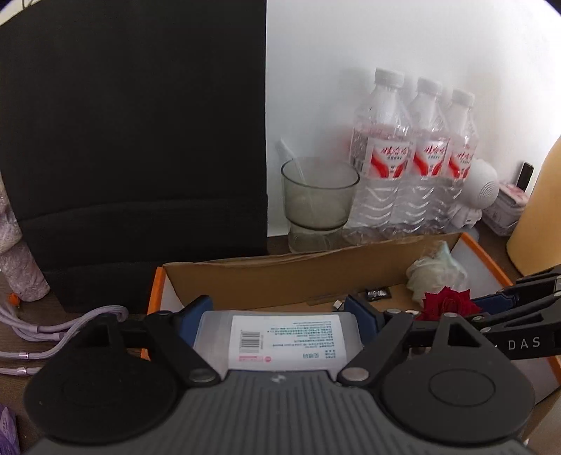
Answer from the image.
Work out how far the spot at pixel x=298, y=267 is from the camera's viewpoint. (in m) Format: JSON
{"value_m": 0.229}
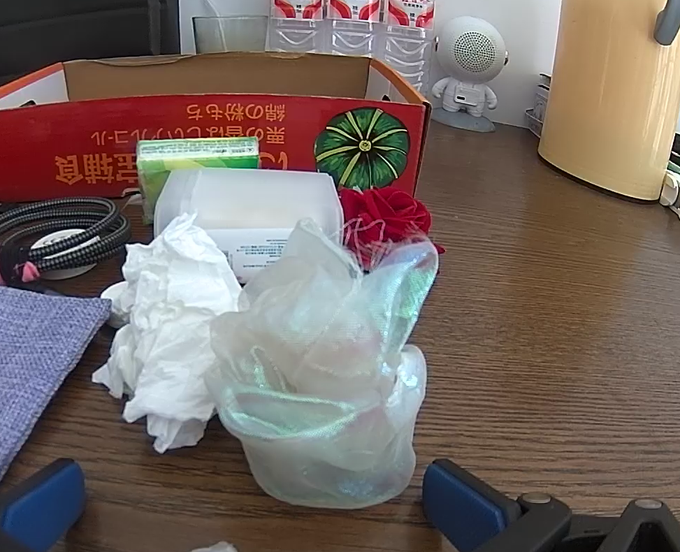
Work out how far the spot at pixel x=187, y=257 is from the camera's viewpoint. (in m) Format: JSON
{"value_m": 0.189}
